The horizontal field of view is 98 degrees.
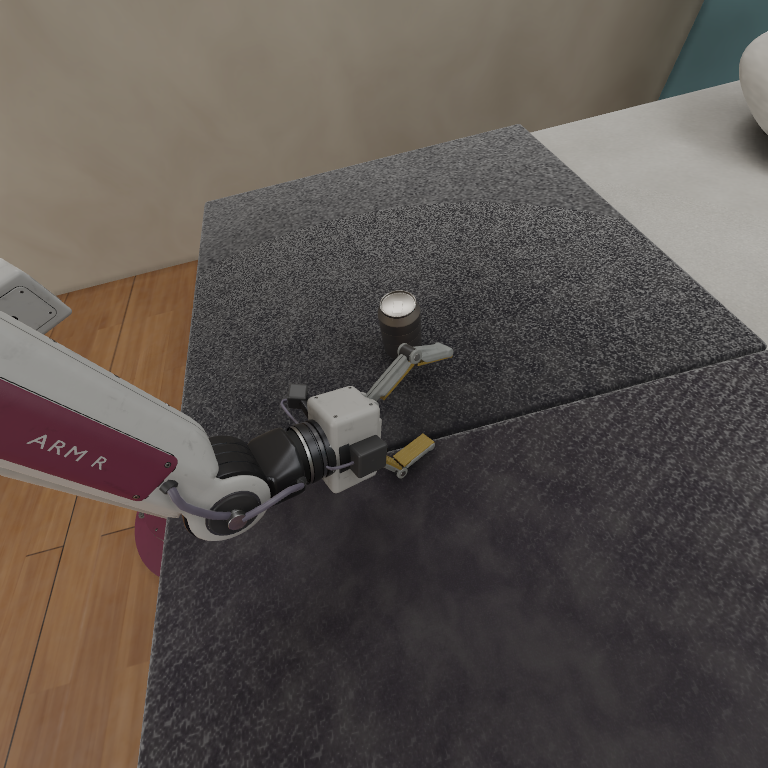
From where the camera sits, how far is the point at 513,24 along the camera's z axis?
1.38 m

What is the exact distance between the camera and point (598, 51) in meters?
1.52

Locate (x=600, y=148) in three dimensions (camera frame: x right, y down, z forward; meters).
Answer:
(0.574, -0.624, 0.879)

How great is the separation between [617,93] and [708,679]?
239.2 cm

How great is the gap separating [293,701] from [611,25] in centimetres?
246.4

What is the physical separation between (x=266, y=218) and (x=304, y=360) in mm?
495

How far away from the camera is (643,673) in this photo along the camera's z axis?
1.098 feet

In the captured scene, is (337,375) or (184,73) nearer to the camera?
(337,375)

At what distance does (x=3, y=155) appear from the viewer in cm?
135.1

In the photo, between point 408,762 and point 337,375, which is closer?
point 408,762

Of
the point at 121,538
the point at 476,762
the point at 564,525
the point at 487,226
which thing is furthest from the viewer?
the point at 121,538

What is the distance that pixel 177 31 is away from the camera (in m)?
1.19

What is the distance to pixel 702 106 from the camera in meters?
0.93

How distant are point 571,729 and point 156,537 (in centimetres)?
117.8

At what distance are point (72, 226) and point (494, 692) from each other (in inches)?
91.98

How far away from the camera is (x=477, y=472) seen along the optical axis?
458mm

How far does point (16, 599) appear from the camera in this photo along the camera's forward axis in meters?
1.05

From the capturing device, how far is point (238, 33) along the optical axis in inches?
48.27

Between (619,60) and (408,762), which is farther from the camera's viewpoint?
(619,60)

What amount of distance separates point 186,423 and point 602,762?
48.0 cm

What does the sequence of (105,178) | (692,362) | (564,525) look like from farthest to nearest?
(105,178) > (692,362) > (564,525)

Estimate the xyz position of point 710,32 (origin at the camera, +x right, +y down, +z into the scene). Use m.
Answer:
(1.443, -1.554, 1.466)

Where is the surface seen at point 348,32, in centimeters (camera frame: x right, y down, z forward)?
(-13.8, -136.6, 128.9)
